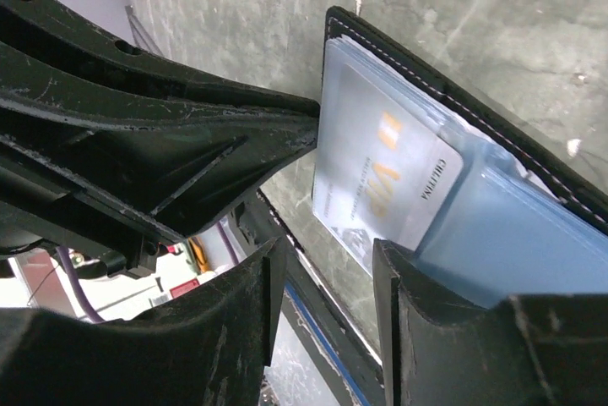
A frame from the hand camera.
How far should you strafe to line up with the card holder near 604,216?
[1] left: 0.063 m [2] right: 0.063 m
[2]
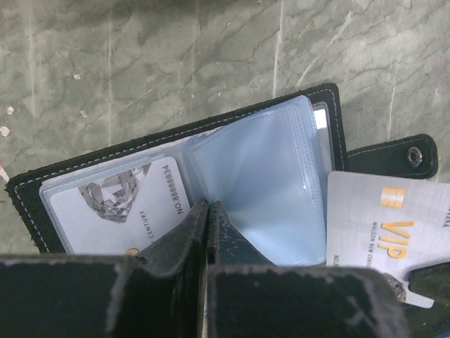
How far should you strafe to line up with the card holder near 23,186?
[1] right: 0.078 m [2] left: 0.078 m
[2]
